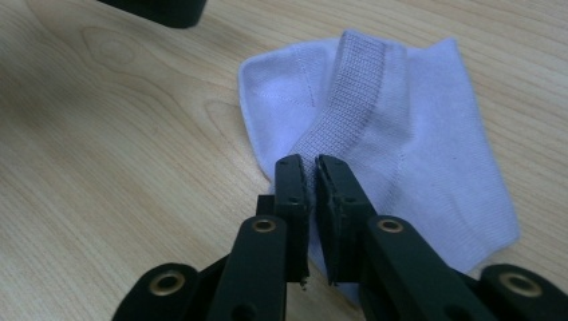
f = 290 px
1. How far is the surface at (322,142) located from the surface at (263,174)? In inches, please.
About 1.3 inches.
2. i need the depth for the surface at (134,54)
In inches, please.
6.1 inches from the camera.
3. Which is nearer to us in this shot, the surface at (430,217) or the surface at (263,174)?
Going with the surface at (430,217).
